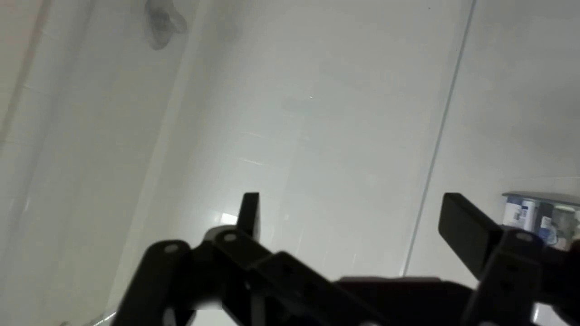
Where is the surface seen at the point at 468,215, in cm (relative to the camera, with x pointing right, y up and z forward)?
(7.4, -2.1, 13.9)

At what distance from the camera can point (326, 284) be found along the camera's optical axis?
0.088 m

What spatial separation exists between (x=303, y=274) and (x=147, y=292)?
4.2 centimetres

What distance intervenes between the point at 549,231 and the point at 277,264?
4.558ft

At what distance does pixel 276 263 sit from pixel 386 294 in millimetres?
32

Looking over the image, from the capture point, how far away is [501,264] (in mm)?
96

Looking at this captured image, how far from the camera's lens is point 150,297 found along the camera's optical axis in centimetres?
8.7

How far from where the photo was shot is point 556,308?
11.7 centimetres

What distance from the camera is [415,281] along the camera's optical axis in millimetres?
98

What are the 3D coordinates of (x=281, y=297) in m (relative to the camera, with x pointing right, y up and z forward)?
(-0.003, -0.034, 0.086)

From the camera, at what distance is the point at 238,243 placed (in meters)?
0.112

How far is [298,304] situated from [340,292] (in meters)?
0.011

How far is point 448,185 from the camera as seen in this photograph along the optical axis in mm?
1327

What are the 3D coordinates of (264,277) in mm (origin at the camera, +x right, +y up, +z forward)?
(-7, -31, 90)

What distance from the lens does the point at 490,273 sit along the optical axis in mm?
93

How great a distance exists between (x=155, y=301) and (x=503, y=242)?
0.381 ft

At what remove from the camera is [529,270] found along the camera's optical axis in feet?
0.310
